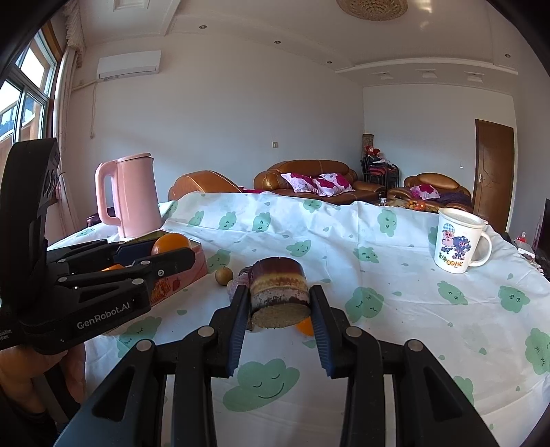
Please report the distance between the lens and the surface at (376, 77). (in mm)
approximately 3040 millimetres
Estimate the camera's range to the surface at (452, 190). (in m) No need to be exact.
approximately 2.63 metres
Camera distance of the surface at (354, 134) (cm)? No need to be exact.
approximately 393 centimetres
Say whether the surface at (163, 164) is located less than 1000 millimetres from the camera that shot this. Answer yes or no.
no
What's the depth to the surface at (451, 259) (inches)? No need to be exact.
approximately 11 inches
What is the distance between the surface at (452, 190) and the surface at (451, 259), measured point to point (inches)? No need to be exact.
approximately 144 inches
